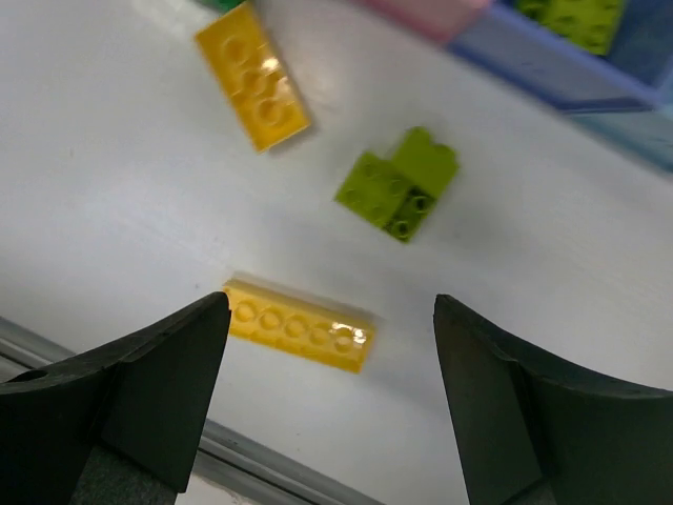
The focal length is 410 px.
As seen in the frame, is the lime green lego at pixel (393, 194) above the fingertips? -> yes
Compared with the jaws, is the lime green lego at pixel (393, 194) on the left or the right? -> right
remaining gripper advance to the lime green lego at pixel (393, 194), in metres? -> 0.078 m
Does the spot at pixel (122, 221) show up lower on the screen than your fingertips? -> no
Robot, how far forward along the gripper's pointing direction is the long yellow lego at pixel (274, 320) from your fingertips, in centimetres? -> 4.6 cm
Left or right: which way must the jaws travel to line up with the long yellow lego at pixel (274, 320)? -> left
